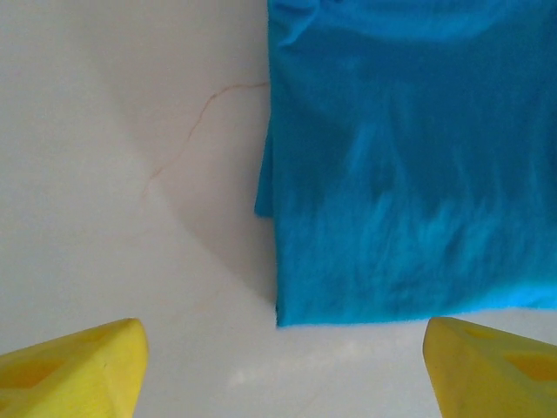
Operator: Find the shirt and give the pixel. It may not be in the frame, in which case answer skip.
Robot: (409, 157)
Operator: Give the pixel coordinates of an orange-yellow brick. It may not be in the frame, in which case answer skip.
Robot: skip
